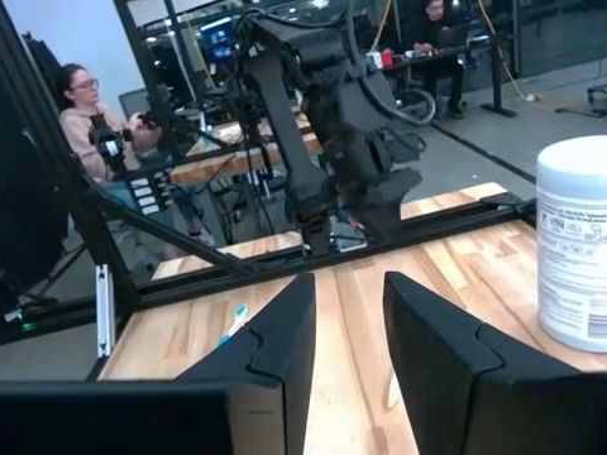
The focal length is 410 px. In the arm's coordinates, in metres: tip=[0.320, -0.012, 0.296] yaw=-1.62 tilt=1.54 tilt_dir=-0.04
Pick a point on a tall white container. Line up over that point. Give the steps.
Tall white container: pixel (600, 240)
Where the gripper would land: below the picture
Gap right in the picture ≈ 0.222 m
Gap up in the picture ≈ 0.257 m
Picture right, in the arm's axes = (cos(yaw), sin(yaw)) = (cos(-1.62), sin(-1.62)) = (-0.049, -0.999)
Picture up, in the arm's axes = (-sin(yaw), cos(yaw)) = (0.999, -0.049)
Move = gap right × picture right + gap up × picture up = 0.222 × (-0.049, -0.999) + 0.257 × (0.999, -0.049) = (0.246, -0.234) m
Target = tip + move = (0.320, -0.012) + (0.246, -0.234) = (0.566, -0.246) m
Length of the move = √(0.246² + (-0.234)²) = 0.340 m
Lined up already (within 0.02 m)? 0.340 ≥ 0.02, so no
